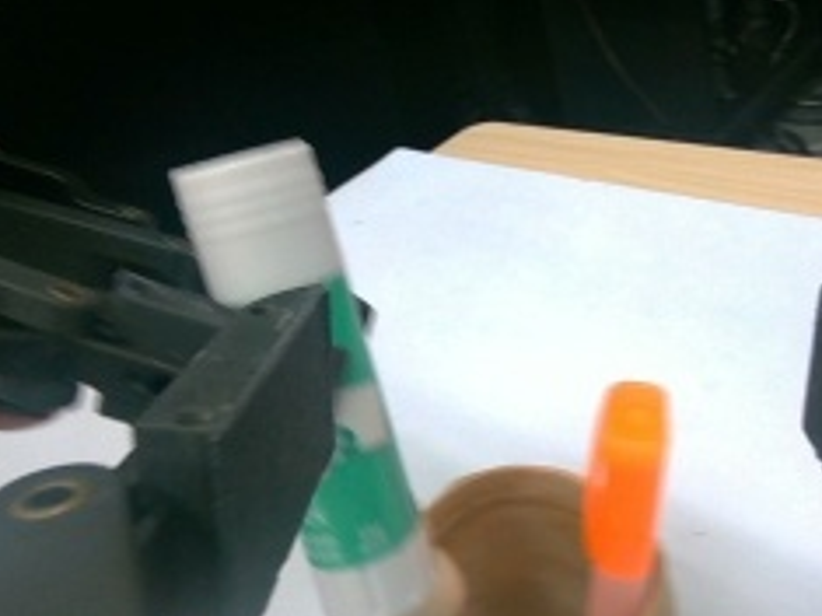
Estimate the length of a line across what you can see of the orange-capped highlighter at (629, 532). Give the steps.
True size ≈ 1.7 cm
Endpoints: (584, 528), (657, 536)
Apparent size = √((657 − 584)² + (536 − 528)²) = 73 px
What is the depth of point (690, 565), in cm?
27.0
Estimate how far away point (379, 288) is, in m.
0.473
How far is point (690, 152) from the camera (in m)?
0.557
